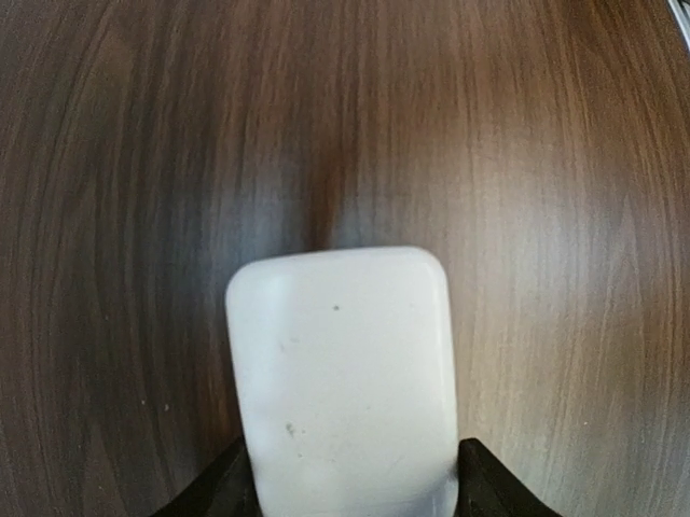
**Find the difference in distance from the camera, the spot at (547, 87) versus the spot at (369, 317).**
2.7cm.

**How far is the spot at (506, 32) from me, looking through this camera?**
10.8cm.

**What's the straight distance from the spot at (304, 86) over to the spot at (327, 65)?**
1.1cm.

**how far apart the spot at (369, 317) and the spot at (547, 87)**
10.4cm.

